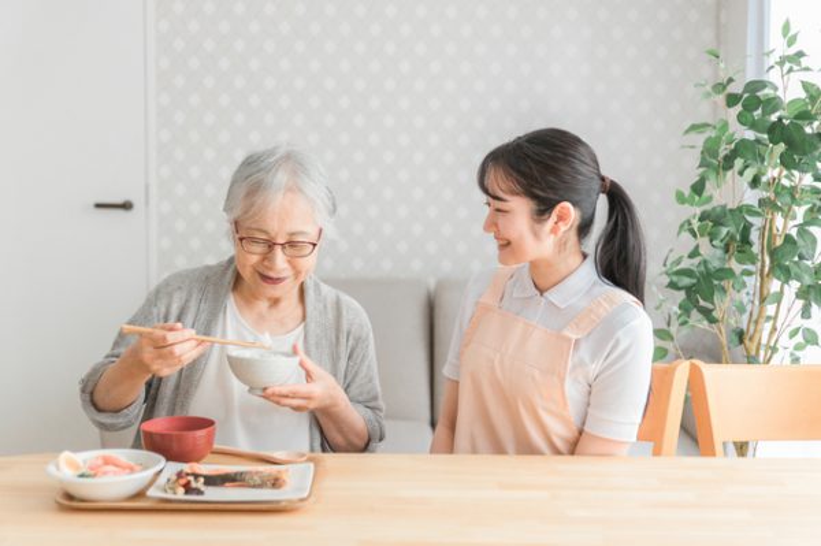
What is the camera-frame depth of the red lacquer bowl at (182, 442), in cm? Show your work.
Edge pixels: (141, 439), (215, 439)
Real size parallel to the image plane: about 11.1 cm
Size in pixels = 215 - 141 = 74 px
Focal length: about 870 px
Distance from the camera = focal length * real size / size in pixels = 870 * 11.1 / 74 = 130.5 cm
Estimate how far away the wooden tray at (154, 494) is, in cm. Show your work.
Edge pixels: (57, 492), (312, 487)
Real size parallel to the image plane: about 33.9 cm
Size in pixels = sqrt((312 - 57)^2 + (492 - 487)^2) = 255 px
Distance from the camera = focal length * real size / size in pixels = 870 * 33.9 / 255 = 115.7 cm
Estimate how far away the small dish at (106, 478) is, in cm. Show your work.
Edge pixels: (46, 468), (163, 468)
Real size parallel to the image plane: about 15.5 cm
Size in pixels = 163 - 46 = 117 px
Distance from the camera = focal length * real size / size in pixels = 870 * 15.5 / 117 = 115.3 cm
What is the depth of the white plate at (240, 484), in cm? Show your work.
Edge pixels: (153, 482), (313, 482)
Real size parallel to the image plane: about 21.9 cm
Size in pixels = 313 - 153 = 160 px
Distance from the camera = focal length * real size / size in pixels = 870 * 21.9 / 160 = 119.1 cm
